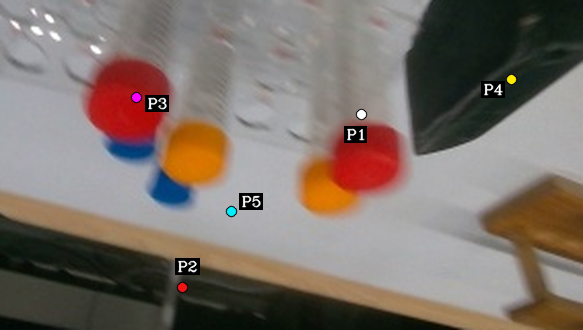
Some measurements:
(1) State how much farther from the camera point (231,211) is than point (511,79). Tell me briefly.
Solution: Looks like 322 millimeters.
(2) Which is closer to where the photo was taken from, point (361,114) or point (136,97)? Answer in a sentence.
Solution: That would be point (136,97).
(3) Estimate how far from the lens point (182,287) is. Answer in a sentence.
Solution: It's roughly 2101 millimeters from the lens.
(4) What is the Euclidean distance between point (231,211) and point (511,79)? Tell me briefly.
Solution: Just about 337 millimeters.
